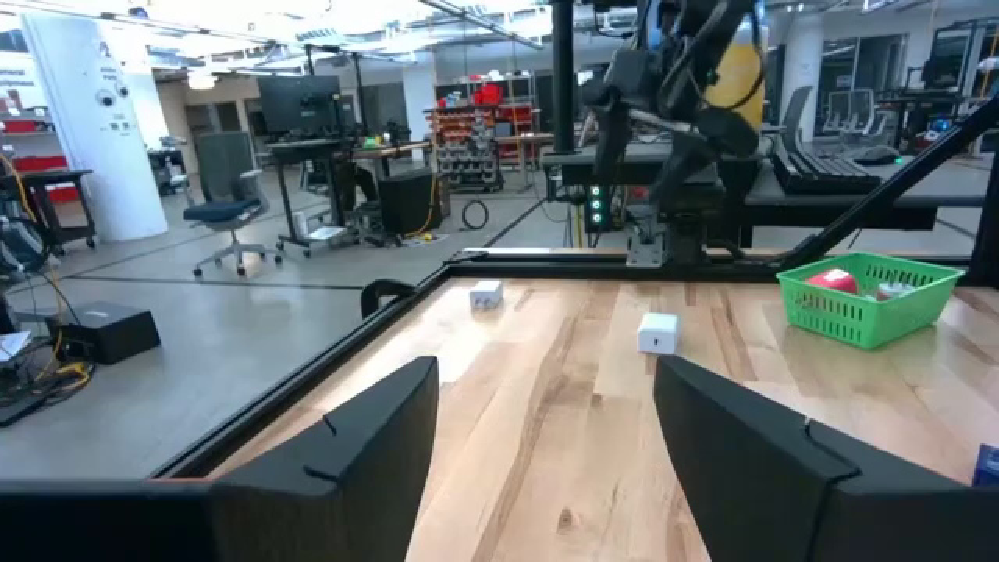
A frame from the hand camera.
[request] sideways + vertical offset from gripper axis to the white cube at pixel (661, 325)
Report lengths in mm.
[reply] The gripper should go 150 millimeters to the right and 161 millimeters down.
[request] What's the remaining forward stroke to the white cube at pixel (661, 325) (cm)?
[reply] Estimated 38.0 centimeters.
